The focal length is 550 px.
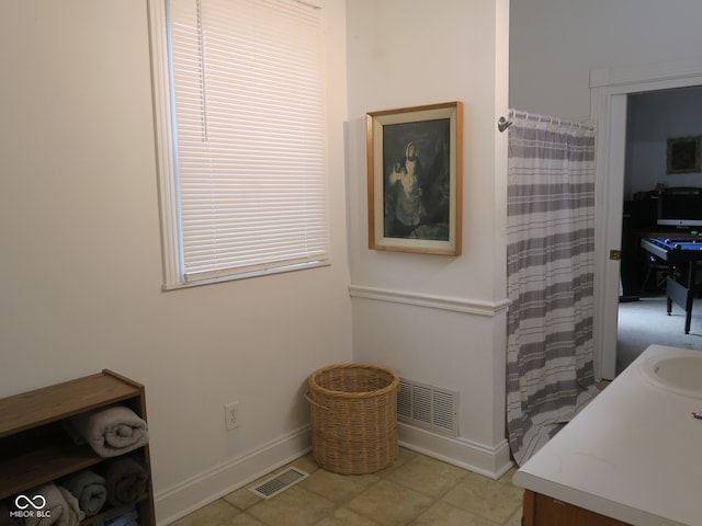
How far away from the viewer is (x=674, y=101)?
6832 mm

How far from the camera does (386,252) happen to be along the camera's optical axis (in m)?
2.83

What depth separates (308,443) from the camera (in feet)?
9.29

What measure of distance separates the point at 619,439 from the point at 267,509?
1.59 metres

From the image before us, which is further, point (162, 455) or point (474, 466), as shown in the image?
point (474, 466)

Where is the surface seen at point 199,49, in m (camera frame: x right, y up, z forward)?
(-0.61, 0.85, 2.20)

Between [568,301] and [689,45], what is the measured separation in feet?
5.28

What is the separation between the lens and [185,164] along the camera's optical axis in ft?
7.16

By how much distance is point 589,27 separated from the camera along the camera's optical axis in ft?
11.1

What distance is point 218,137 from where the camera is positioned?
2289mm

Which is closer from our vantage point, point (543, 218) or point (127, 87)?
point (127, 87)

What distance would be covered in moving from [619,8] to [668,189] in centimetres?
418

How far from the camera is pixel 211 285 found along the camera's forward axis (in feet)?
7.63

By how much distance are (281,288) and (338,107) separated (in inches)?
38.9

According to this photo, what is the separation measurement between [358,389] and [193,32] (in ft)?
6.12

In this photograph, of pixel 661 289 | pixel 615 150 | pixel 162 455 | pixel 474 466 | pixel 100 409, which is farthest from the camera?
pixel 661 289

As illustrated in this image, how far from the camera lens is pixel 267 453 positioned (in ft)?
8.56

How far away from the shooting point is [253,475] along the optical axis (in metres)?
2.56

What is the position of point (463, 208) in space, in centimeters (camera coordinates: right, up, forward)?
(52, 25, 253)

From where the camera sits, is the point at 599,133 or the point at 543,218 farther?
the point at 599,133

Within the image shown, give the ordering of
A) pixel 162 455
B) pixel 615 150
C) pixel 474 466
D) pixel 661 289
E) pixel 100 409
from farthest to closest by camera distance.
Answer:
1. pixel 661 289
2. pixel 615 150
3. pixel 474 466
4. pixel 162 455
5. pixel 100 409

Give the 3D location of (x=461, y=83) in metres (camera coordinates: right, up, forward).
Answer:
(0.49, 0.80, 2.46)

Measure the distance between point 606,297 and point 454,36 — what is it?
2029 mm
